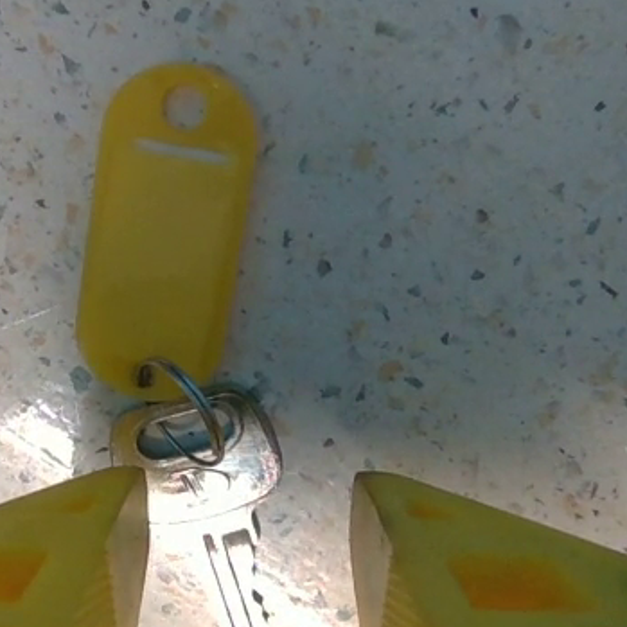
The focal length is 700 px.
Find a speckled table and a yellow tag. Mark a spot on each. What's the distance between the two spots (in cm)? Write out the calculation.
Speckled table: at (563, 90), depth ~ 9.5 cm
Yellow tag: at (169, 225), depth ~ 9.9 cm
Gap across the image ~ 5.7 cm
Depth gap = 9.9 - 9.5 = 0.4 cm
Straight-line distance = sqrt(gap across the image**2 + depth gap**2) = sqrt(5.7**2 + 0.4**2) = 5.7 cm
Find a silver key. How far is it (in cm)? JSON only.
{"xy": [202, 459], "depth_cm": 10.7}
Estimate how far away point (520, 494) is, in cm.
10.6
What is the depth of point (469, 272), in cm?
10.0
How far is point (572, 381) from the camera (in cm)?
10.2
